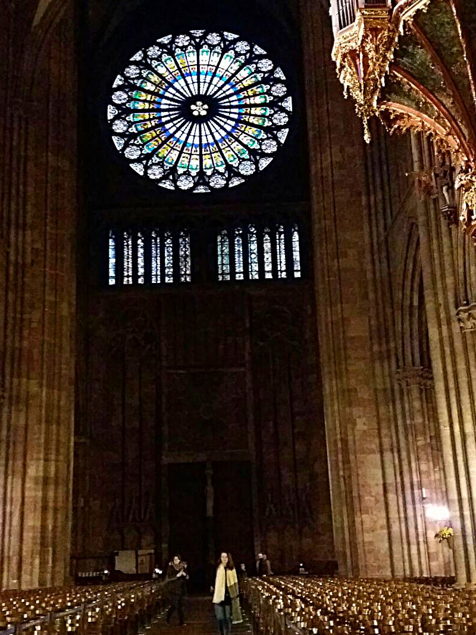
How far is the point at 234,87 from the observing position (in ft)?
109

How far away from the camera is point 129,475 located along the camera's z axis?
29416 millimetres

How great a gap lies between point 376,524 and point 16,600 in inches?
439

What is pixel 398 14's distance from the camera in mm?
11483

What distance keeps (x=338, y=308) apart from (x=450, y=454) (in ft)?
26.9

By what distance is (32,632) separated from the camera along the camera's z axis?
25.3 ft

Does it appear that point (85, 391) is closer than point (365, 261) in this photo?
No

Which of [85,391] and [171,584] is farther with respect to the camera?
[85,391]

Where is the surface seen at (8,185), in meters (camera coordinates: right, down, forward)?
(-6.36, -3.64, 22.36)

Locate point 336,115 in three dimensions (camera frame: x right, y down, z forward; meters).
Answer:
(2.93, -6.01, 24.46)

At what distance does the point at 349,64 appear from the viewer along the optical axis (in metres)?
12.4

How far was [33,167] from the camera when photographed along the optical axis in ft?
77.1

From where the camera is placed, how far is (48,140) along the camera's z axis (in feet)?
80.0

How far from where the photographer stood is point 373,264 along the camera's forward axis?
73.2 ft

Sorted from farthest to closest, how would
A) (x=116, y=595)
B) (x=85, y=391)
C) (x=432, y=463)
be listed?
(x=85, y=391) → (x=432, y=463) → (x=116, y=595)

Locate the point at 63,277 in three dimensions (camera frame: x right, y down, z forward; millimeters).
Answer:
(-5117, -1173, 23659)

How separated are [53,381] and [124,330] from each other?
8.44m

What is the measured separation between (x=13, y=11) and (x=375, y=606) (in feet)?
68.0

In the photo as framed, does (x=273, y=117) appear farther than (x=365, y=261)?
Yes

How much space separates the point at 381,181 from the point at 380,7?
427 inches

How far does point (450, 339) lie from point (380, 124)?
9.23 meters

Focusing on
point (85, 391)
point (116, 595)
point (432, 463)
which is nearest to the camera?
point (116, 595)

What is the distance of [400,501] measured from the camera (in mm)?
20348
